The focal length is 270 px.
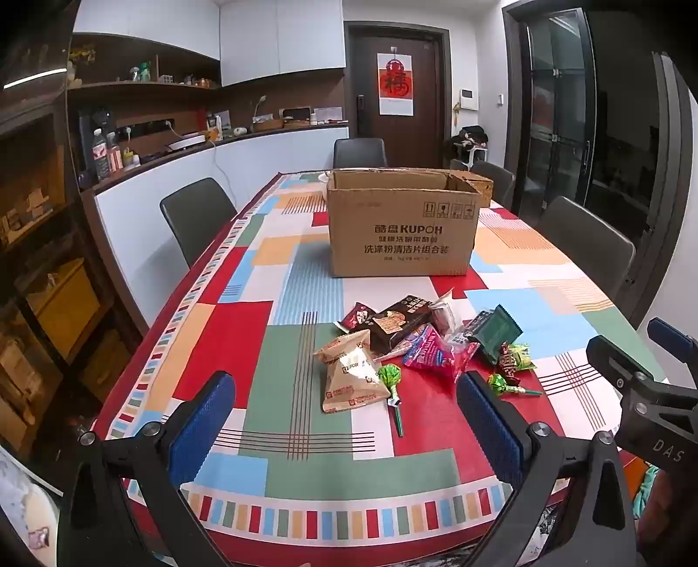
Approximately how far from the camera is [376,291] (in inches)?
16.21

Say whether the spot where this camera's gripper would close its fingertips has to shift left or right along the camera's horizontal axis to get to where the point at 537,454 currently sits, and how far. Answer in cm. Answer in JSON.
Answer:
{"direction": "right", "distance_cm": 5.3}

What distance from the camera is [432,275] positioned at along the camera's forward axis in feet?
1.429

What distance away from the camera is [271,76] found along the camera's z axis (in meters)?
1.534

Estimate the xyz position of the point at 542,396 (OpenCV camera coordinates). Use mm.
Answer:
(228, 116, 235)

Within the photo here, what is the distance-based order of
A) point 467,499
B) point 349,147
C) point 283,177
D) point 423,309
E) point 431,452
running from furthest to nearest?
point 349,147 > point 283,177 > point 423,309 > point 431,452 > point 467,499

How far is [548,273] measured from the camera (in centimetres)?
43.7

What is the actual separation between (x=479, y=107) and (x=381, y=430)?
2.793 m

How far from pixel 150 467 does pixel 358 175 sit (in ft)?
1.665

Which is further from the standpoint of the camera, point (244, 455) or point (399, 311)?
point (399, 311)

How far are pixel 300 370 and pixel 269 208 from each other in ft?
2.072

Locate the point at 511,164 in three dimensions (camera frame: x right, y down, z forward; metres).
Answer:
(1.308, -1.050, 1.646)

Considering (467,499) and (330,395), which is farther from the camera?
(330,395)

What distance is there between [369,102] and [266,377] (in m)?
2.639

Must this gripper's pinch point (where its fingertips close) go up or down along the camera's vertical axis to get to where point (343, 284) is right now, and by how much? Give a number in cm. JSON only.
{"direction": "up", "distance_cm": 5.5}

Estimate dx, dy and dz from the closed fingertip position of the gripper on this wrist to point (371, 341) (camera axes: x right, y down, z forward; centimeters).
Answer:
(2.9, 1.7, 17.4)

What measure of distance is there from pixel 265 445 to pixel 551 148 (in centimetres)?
211.5

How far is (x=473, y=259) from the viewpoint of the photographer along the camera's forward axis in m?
0.482

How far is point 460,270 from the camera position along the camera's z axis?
1.400 feet

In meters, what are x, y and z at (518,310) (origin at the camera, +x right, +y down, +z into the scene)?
(0.270, 0.021, 0.358)

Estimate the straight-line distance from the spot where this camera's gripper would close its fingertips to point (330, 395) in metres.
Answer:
0.137

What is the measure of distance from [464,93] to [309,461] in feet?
9.314

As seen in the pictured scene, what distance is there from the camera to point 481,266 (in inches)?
18.19

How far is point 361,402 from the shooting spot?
255 millimetres

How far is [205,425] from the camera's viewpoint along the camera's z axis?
78 mm

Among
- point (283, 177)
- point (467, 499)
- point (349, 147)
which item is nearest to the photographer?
point (467, 499)
